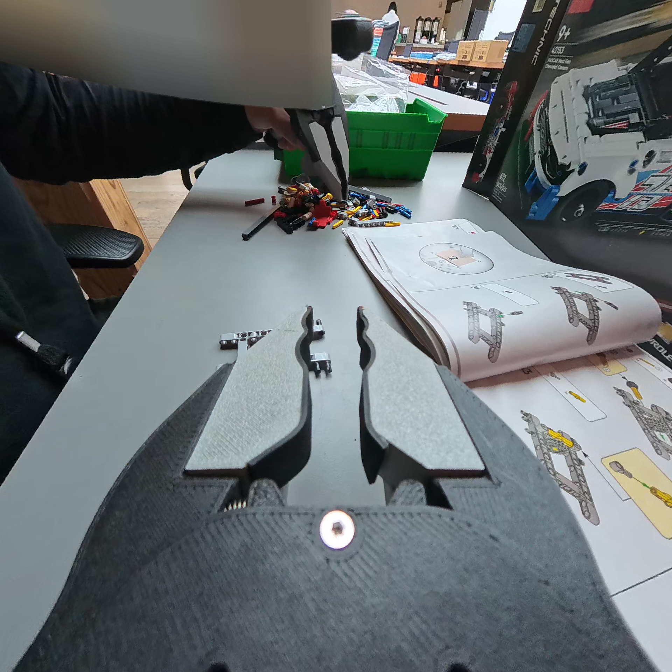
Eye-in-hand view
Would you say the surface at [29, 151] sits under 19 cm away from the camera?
No.
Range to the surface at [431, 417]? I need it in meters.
The surface at [431, 417] sits about 0.08 m away.
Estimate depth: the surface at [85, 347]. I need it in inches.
The surface at [85, 347] sits about 10 in away.
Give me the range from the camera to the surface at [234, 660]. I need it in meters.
Approximately 0.04 m.
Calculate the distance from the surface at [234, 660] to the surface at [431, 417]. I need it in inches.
Straight line: 2 in.
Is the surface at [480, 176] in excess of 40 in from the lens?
No.
